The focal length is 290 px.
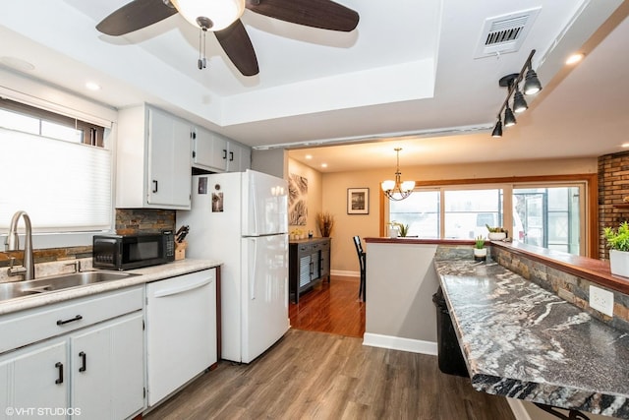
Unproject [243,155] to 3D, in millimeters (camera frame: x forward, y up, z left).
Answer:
(3600, 661, 871)

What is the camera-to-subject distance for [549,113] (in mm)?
2891

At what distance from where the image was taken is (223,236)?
2725 mm

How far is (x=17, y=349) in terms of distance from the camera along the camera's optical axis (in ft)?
4.41

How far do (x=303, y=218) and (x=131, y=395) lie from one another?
4.07 m

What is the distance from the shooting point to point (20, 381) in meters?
1.35

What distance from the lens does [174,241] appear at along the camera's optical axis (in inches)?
101

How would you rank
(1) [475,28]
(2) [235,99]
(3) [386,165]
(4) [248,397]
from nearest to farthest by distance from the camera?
(1) [475,28]
(4) [248,397]
(2) [235,99]
(3) [386,165]

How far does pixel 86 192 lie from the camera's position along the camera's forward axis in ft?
7.43

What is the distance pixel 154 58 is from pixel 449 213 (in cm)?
552

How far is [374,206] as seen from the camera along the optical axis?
6.39 meters

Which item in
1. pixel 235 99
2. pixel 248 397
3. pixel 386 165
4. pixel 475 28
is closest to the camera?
pixel 475 28

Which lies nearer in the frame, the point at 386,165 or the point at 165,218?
the point at 165,218

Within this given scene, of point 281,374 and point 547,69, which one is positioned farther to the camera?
point 281,374

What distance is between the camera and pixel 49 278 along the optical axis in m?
1.88

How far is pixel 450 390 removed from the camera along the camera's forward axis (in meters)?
2.27

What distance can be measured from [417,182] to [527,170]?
191 centimetres

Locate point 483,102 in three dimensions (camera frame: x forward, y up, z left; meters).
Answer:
(2.31, 0.84, -1.32)

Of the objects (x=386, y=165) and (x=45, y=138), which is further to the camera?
(x=386, y=165)

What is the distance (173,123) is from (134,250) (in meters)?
1.13

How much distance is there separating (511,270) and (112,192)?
128 inches

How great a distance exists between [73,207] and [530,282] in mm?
3184

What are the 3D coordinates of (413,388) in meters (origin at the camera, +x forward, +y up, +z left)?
(2.31, -1.40, -0.77)
